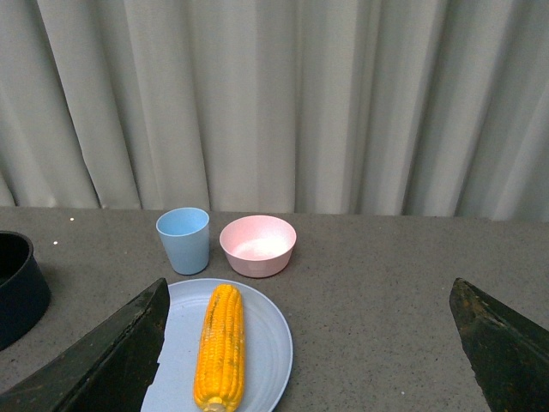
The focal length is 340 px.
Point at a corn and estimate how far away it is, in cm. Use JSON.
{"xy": [221, 354], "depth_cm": 34.7}
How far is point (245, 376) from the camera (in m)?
0.375
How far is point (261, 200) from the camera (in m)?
0.686
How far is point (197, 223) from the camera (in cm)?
54.4
